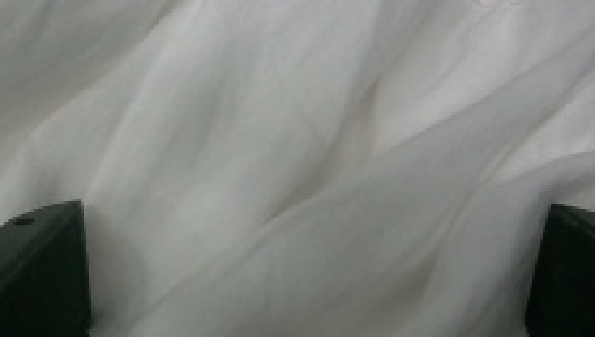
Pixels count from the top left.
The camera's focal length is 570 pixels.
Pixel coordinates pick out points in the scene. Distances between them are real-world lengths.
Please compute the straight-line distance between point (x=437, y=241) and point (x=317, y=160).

~27 mm

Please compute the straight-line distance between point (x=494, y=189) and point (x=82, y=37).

~91 mm

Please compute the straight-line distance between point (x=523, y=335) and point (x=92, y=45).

~106 mm

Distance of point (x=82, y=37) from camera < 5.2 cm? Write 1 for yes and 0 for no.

0

